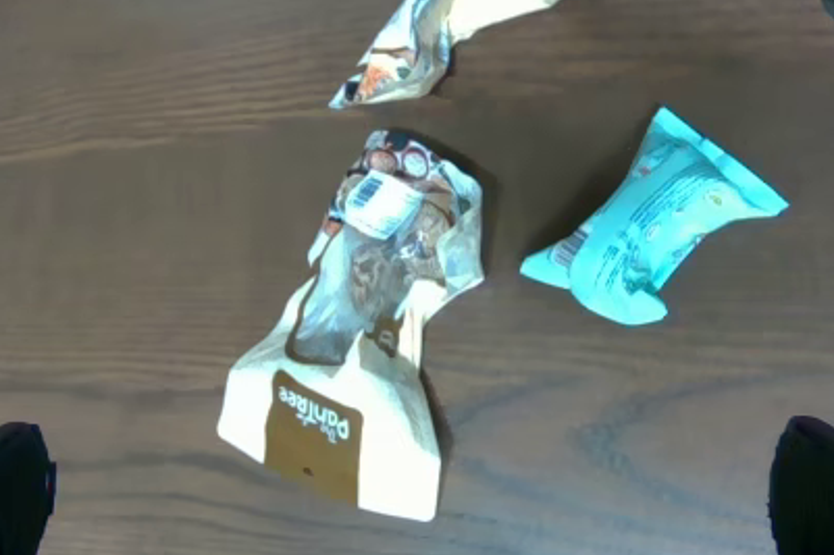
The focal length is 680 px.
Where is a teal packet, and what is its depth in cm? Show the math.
Position in the image: (689, 190)
Edges: (587, 309), (726, 154)
Size in pixels = √((726 - 587)² + (309 - 154)²) = 208 px
Real size ≈ 11.5 cm
Depth = focal length × real size / size in pixels = 680 × 11.5 / 208 = 37.6 cm
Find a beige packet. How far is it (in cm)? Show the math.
Position in the image: (325, 410)
Edges: (322, 491), (393, 132)
Size in pixels = √((393 - 322)² + (491 - 132)²) = 366 px
Real size ≈ 22.1 cm
Depth = focal length × real size / size in pixels = 680 × 22.1 / 366 = 41.1 cm
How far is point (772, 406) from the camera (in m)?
0.345
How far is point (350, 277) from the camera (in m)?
0.408
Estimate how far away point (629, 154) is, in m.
0.407
